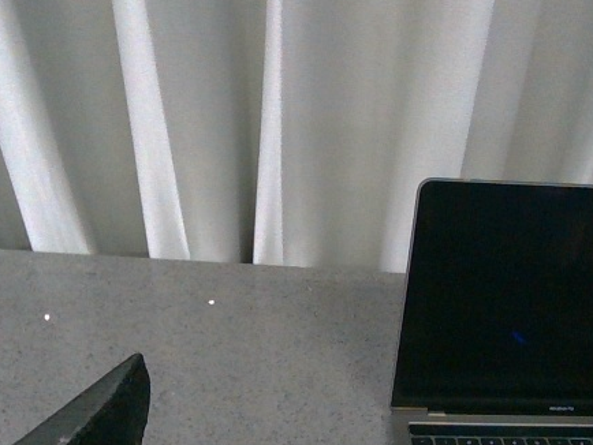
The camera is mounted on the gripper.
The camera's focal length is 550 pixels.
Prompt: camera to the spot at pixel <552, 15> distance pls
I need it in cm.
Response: about 51.4 centimeters

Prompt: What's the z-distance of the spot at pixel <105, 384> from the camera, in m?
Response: about 0.086 meters

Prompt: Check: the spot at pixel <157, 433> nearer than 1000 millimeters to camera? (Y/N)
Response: Y

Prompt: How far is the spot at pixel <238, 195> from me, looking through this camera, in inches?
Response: about 25.2 inches

